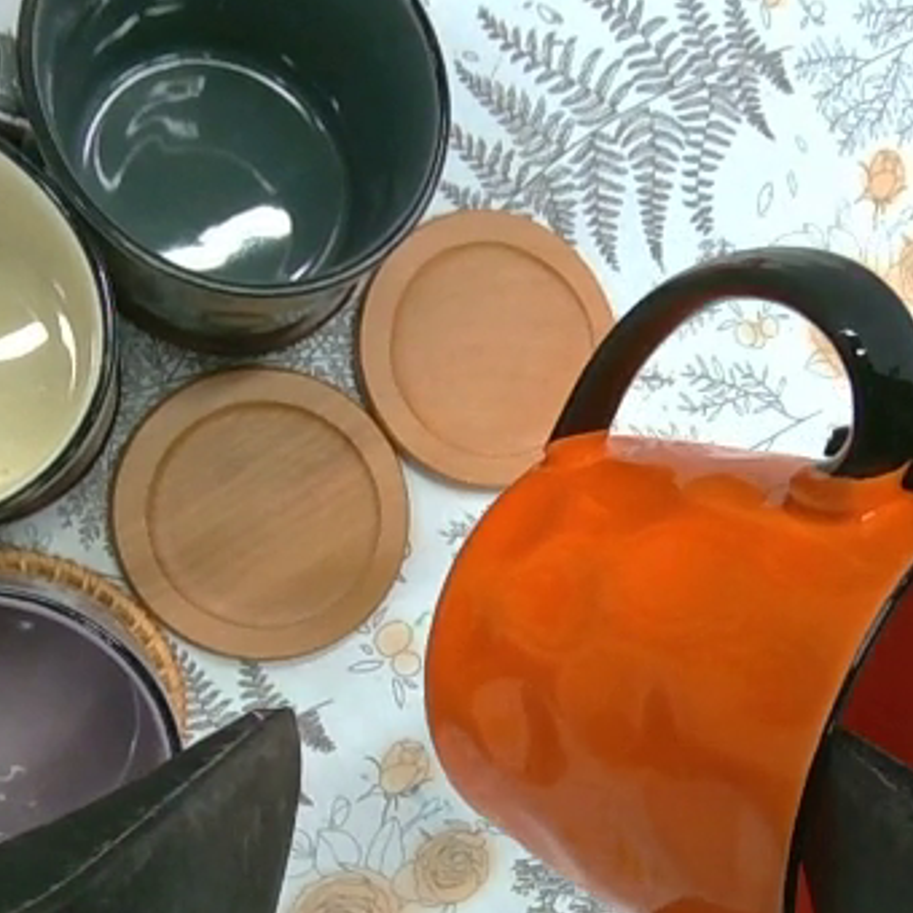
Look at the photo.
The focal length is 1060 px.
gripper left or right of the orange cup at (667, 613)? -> left
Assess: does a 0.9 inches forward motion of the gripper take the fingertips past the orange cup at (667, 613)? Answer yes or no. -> yes
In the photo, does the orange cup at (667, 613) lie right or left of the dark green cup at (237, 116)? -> right
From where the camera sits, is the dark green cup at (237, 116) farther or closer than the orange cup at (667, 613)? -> farther
